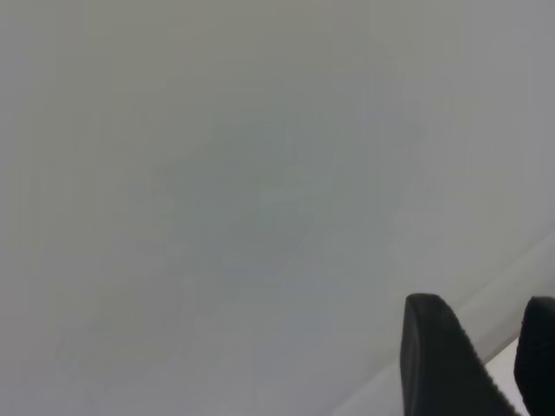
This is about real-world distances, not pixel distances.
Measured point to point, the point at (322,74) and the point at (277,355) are 28 centimetres apart.
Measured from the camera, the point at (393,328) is 61 centimetres away.
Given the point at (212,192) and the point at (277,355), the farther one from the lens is the point at (277,355).
